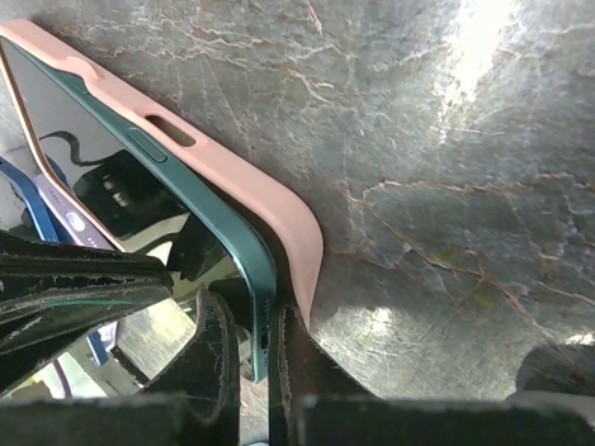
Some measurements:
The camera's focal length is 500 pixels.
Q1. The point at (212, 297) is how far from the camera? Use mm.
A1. About 133mm

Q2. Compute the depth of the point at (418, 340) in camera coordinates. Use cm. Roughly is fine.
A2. About 12cm

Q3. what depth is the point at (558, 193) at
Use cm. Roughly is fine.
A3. About 8cm

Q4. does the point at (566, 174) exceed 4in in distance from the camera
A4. Nope

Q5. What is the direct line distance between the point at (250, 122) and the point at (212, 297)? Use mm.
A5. About 47mm

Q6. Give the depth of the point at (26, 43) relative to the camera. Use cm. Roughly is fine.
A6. About 16cm

